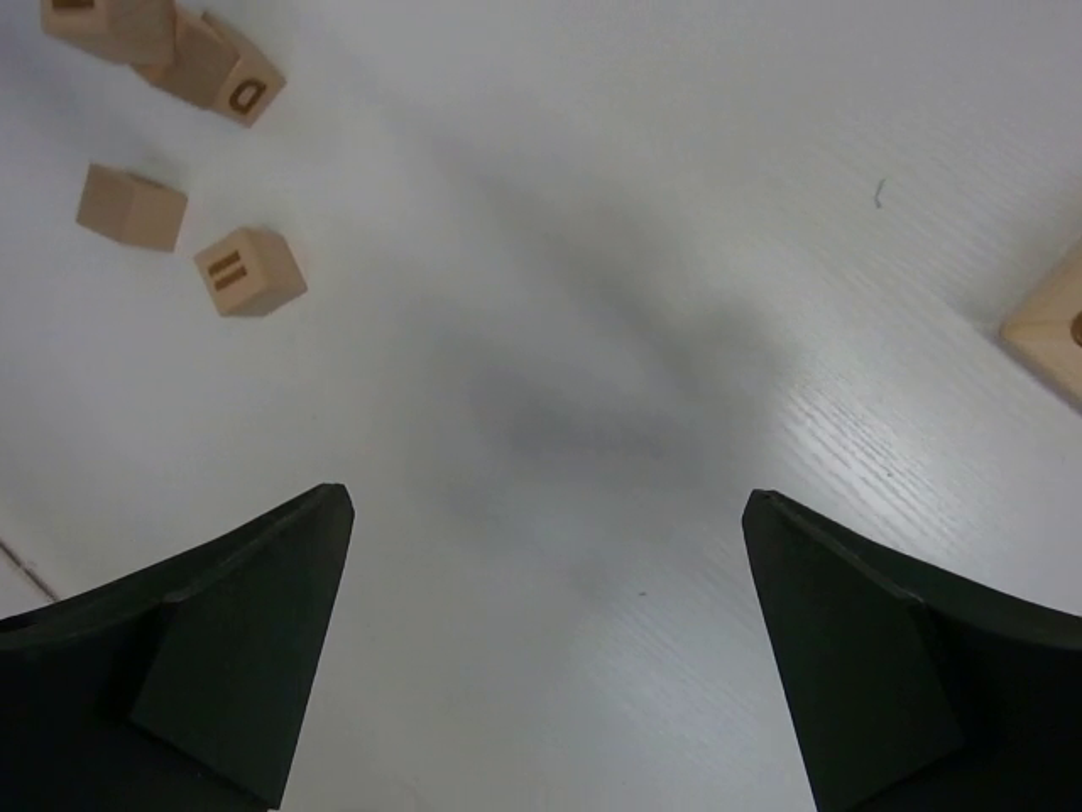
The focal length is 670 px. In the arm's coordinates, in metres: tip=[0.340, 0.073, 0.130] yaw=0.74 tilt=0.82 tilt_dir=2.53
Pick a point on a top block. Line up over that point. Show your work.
Top block: at (129, 32)
Going straight down, the gripper lands at: (621, 442)
Gap right in the picture ≈ -0.170 m
Gap up in the picture ≈ 0.155 m
Picture right, in the arm's axes = (cos(yaw), sin(yaw)) = (cos(0.74), sin(0.74)) = (0.738, 0.674)
Picture up, in the arm's axes = (-sin(yaw), cos(yaw)) = (-0.674, 0.738)
Move = gap right × picture right + gap up × picture up = -0.170 × (0.738, 0.674) + 0.155 × (-0.674, 0.738) = (-0.230, 0.000) m
Target = tip + move = (0.340, 0.073) + (-0.230, 0.000) = (0.110, 0.073) m
Distance to move = √((-0.230)² + 0.000²) = 0.230 m
Lined up to begin with (within 0.02 m)? 0.230 ≥ 0.02, so no
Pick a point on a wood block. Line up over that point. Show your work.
Wood block: at (249, 271)
Going straight down, the gripper lands at: (621, 442)
Gap right in the picture ≈ -0.160 m
Gap up in the picture ≈ 0.076 m
Picture right, in the arm's axes = (cos(yaw), sin(yaw)) = (cos(0.74), sin(0.74)) = (0.738, 0.674)
Picture up, in the arm's axes = (-sin(yaw), cos(yaw)) = (-0.674, 0.738)
Move = gap right × picture right + gap up × picture up = -0.160 × (0.738, 0.674) + 0.076 × (-0.674, 0.738) = (-0.169, -0.052) m
Target = tip + move = (0.340, 0.073) + (-0.169, -0.052) = (0.171, 0.021) m
Distance to move = √((-0.169)² + (-0.052)²) = 0.177 m
Lined up to begin with (within 0.02 m)? 0.177 ≥ 0.02, so no
